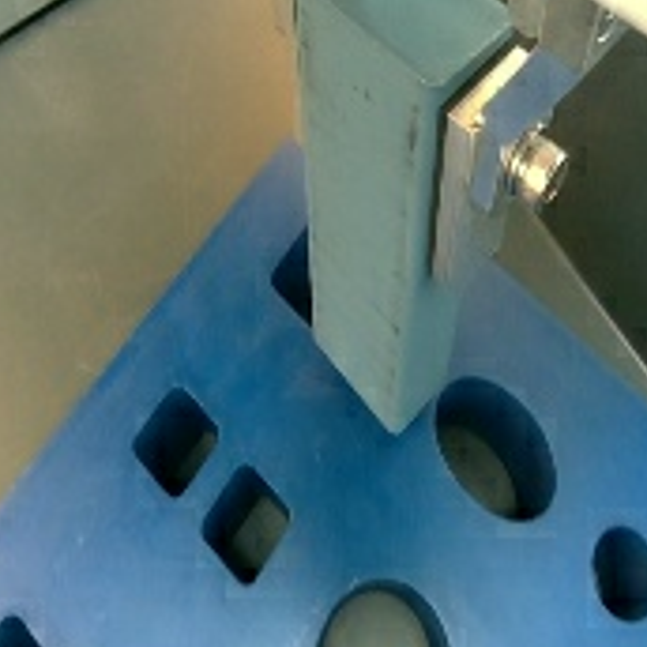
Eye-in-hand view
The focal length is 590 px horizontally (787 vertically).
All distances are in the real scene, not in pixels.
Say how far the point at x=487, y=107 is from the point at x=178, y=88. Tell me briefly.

About 242 mm.

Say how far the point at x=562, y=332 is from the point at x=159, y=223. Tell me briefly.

About 188 mm.

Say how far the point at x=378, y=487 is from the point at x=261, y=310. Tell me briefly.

About 64 mm.

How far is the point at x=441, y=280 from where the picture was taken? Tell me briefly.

135 mm, roughly.

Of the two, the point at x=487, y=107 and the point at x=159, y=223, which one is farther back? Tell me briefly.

That's the point at x=159, y=223.

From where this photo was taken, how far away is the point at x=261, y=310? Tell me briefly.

I'd estimate 218 mm.

